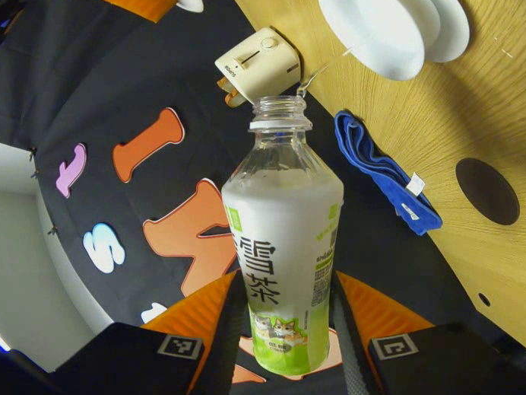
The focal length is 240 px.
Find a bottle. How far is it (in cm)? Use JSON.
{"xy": [281, 189], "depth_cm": 8.8}
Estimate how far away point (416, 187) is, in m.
0.400
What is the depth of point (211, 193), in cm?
62.7
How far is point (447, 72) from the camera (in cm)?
14.1
